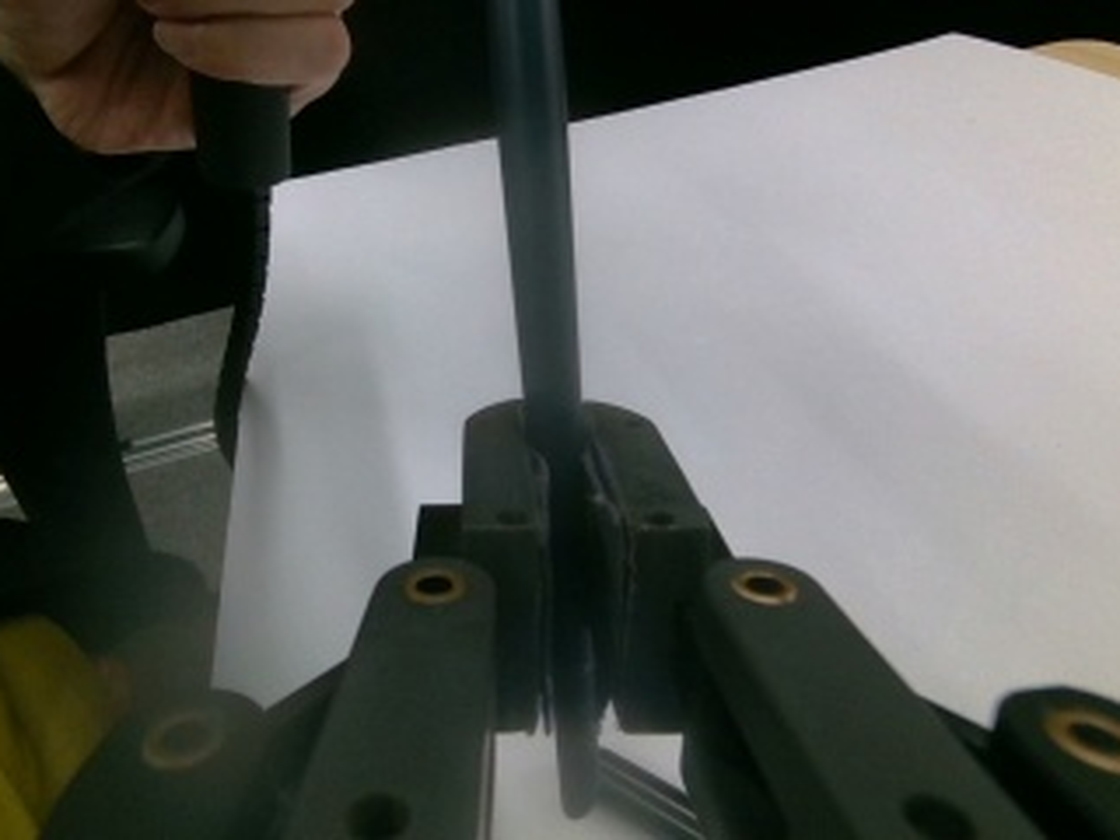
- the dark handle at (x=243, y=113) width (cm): 2
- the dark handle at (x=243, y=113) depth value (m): 0.18
